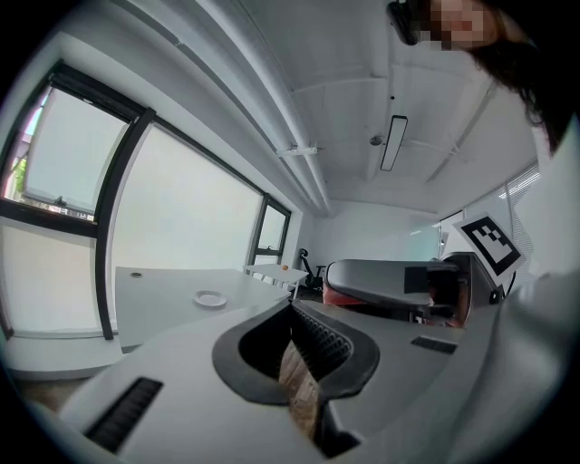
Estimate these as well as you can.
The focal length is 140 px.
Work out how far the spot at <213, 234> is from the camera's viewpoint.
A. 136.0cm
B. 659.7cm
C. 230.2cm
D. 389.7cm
A
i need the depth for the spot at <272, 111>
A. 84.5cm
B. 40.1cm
A
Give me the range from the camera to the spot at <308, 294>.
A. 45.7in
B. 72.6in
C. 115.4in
C
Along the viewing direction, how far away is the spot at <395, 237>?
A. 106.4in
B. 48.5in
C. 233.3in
A
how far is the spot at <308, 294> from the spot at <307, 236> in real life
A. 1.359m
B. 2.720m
A
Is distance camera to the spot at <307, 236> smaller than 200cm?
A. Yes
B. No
B
